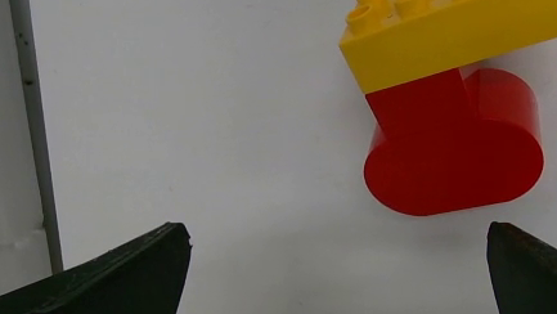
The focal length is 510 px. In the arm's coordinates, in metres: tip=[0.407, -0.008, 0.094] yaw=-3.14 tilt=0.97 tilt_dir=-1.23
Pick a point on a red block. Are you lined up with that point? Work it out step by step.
Red block: at (453, 147)
Where the gripper would land if it went straight down: (416, 216)
Error right in the image ≈ 0.027 m
Error up in the image ≈ 0.027 m
Image right, in the arm's axes = (cos(yaw), sin(yaw)) = (cos(-3.14), sin(-3.14)) = (-1.000, -0.002)
Image up, in the arm's axes = (-sin(yaw), cos(yaw)) = (0.002, -1.000)
Move = error right × image right + error up × image up = 0.027 × (-1.000, -0.002) + 0.027 × (0.002, -1.000) = (-0.027, -0.027) m
Target = tip + move = (0.407, -0.008) + (-0.027, -0.027) = (0.380, -0.035) m
Length of the move = √((-0.027)² + (-0.027)²) = 0.038 m
Lined up (within 0.02 m)? 0.038 ≥ 0.02, so no
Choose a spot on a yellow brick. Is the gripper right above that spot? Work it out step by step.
Yellow brick: at (459, 17)
Where the gripper would land if it went straight down: (416, 216)
Error right in the image ≈ 0.037 m
Error up in the image ≈ 0.060 m
Image right, in the arm's axes = (cos(yaw), sin(yaw)) = (cos(-3.14), sin(-3.14)) = (-1.000, -0.002)
Image up, in the arm's axes = (-sin(yaw), cos(yaw)) = (0.002, -1.000)
Move = error right × image right + error up × image up = 0.037 × (-1.000, -0.002) + 0.060 × (0.002, -1.000) = (-0.037, -0.060) m
Target = tip + move = (0.407, -0.008) + (-0.037, -0.060) = (0.370, -0.068) m
Length of the move = √((-0.037)² + (-0.060)²) = 0.070 m
Lined up (within 0.02 m)? 0.070 ≥ 0.02, so no
